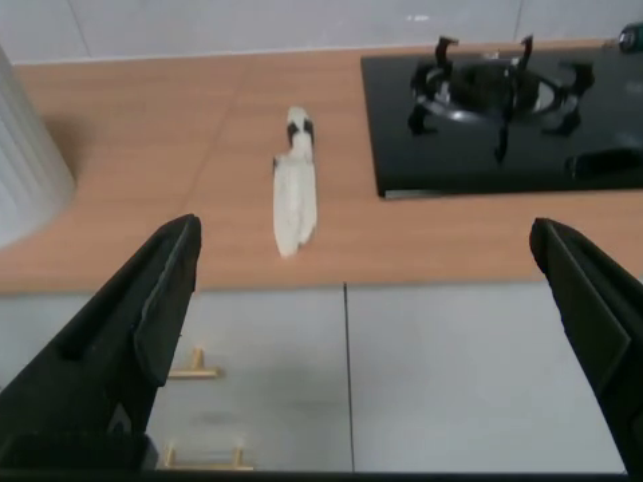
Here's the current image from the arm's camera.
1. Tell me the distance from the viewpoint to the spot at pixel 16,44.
0.846 m.
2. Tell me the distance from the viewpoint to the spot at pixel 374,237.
0.376 m.
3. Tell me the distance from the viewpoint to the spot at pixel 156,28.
0.824 m.
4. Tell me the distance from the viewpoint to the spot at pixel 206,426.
0.628 m.
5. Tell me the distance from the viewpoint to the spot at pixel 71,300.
0.428 m.
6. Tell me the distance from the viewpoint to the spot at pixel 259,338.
0.475 m.
